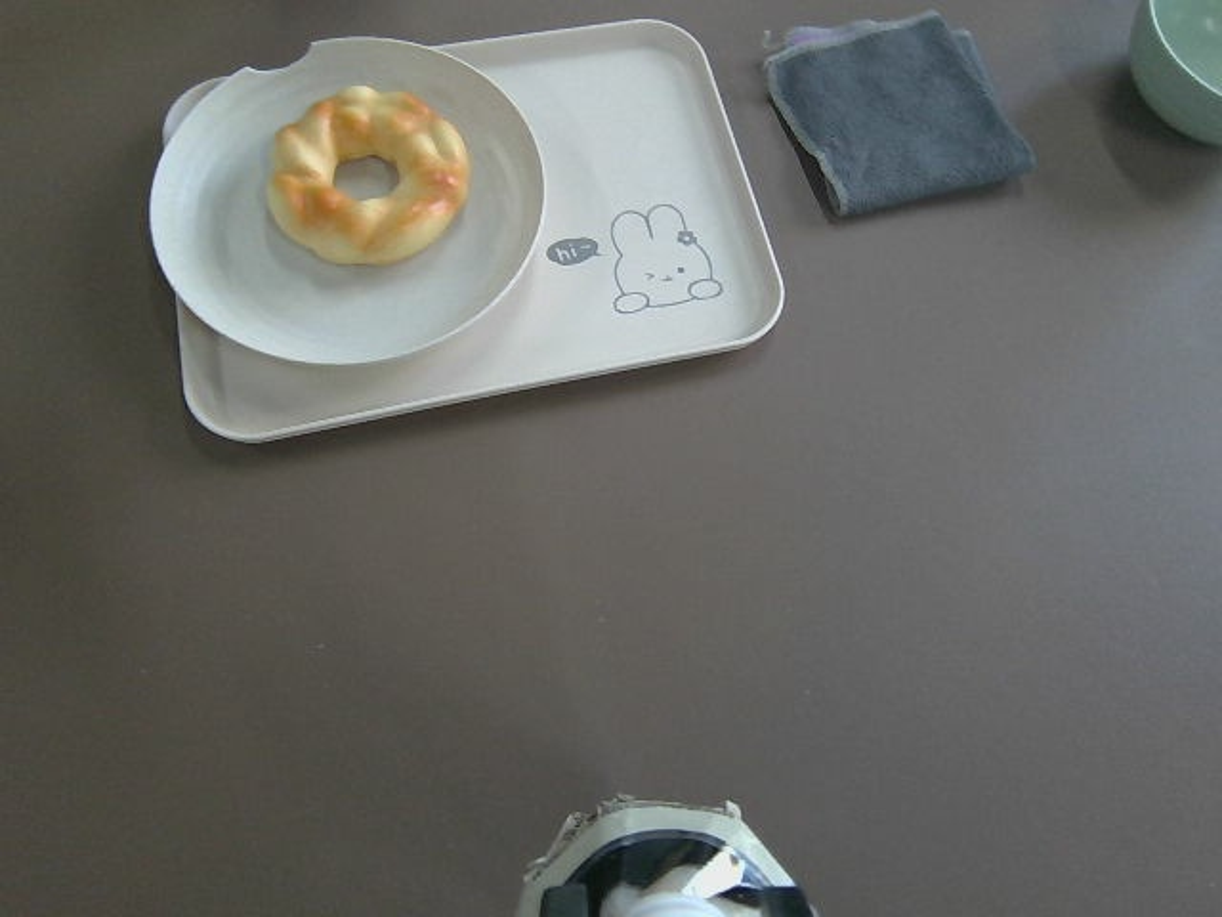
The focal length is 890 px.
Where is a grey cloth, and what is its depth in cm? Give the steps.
Pixel: (888, 104)
Edges: (791, 129), (989, 84)
Apparent span = √((989 - 791)² + (129 - 84)²) = 203 px
Physical span ≈ 12.6 cm
Distance = focal length · physical span / apparent span = 890 · 12.6 / 203 = 55.2 cm
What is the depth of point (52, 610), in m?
0.400
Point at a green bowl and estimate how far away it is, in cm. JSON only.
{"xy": [1159, 42], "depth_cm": 49.7}
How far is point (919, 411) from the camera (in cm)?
46.4
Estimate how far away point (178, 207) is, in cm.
45.2
